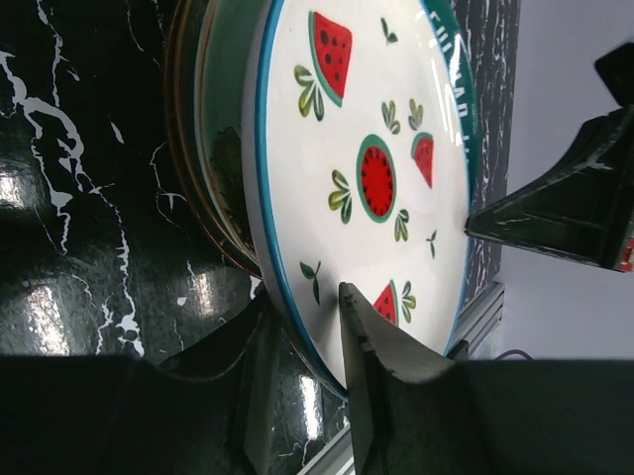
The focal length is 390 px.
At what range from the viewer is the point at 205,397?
4.6 cm

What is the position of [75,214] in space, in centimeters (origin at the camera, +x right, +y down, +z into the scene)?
(-10.9, -1.2, 17.3)

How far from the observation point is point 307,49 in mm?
142

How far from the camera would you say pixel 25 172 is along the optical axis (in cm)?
15.6

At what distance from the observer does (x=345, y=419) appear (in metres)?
0.379

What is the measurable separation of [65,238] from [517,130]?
69.2cm

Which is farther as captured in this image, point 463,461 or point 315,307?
point 315,307

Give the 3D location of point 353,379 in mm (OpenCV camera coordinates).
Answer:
(9, 35, 97)

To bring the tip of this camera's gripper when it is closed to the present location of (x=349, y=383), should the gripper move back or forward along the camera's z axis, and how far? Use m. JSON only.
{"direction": "back", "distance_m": 0.040}

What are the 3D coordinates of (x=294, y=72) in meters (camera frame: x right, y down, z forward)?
(-0.008, -0.060, 0.138)

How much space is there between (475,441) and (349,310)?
0.077 m

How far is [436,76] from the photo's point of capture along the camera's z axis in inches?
8.96

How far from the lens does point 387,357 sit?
0.076m

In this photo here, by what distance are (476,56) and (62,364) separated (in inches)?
22.41

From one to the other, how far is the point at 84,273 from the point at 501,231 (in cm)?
24.3

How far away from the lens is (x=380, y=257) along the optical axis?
0.647 ft

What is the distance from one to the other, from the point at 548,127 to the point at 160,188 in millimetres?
649

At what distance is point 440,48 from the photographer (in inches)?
8.77

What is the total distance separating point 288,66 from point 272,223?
0.200ft

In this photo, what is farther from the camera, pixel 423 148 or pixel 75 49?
pixel 423 148

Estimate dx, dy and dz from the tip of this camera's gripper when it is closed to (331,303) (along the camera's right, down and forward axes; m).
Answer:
(0.007, 0.006, 0.006)

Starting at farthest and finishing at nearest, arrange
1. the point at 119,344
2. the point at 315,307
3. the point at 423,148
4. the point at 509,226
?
the point at 509,226 > the point at 423,148 > the point at 119,344 > the point at 315,307

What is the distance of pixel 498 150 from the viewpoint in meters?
0.614

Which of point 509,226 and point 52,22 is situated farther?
point 509,226

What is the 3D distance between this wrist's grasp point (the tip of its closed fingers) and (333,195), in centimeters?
4.1

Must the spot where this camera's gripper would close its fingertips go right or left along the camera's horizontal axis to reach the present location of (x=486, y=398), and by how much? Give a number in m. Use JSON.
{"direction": "right", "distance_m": 0.016}

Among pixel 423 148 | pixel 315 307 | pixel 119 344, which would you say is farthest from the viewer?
pixel 423 148
